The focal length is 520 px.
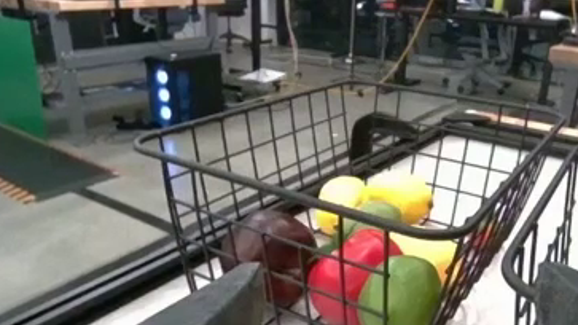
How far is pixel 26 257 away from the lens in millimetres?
2066

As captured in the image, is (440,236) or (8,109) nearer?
(440,236)

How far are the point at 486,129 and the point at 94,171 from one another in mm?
2502

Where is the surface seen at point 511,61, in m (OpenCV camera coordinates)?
(1.751, -0.797, 3.922)

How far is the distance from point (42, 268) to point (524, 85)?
344.0cm

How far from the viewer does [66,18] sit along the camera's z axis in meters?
3.105

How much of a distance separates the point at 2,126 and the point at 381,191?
144.81 inches

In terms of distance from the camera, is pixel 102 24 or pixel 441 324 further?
pixel 102 24

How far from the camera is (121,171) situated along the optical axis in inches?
113.89

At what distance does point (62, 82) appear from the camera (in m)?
3.151

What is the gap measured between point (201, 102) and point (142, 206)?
1.135 meters

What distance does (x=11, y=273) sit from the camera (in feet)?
6.433

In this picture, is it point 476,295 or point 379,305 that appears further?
point 476,295

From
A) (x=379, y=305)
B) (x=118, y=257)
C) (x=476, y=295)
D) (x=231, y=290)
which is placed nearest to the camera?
(x=231, y=290)

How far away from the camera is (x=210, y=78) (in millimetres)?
3466

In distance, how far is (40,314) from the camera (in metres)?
0.358

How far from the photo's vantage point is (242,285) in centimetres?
9.2

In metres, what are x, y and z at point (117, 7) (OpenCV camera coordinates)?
(-0.902, -0.822, 2.944)

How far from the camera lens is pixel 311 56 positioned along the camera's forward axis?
478.7cm

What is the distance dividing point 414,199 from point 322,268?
0.541ft

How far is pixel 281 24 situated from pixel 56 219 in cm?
308.2

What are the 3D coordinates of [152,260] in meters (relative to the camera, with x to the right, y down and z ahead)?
(-0.105, 0.077, 0.415)

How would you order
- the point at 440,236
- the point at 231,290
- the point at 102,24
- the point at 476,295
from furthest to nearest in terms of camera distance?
the point at 102,24
the point at 476,295
the point at 440,236
the point at 231,290
